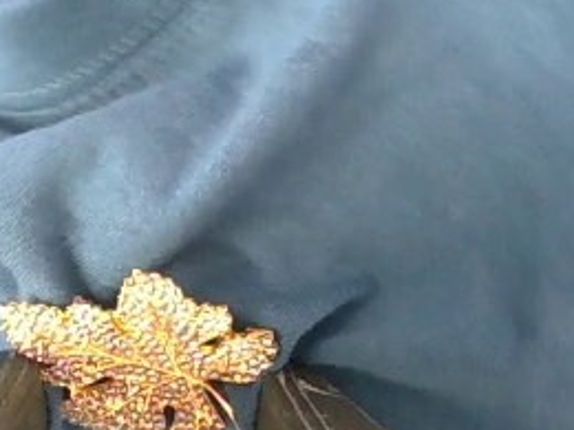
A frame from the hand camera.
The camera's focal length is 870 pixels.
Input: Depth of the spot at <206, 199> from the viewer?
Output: 13.3 cm
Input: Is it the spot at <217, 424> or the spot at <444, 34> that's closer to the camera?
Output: the spot at <444, 34>
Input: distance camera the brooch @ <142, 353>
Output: 13.9 cm
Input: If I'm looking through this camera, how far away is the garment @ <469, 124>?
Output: 13.1 cm
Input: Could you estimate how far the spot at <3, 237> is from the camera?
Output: 13.5 cm
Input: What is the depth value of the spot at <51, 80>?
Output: 14.5 cm
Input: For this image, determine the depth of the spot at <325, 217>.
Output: 13.6 cm
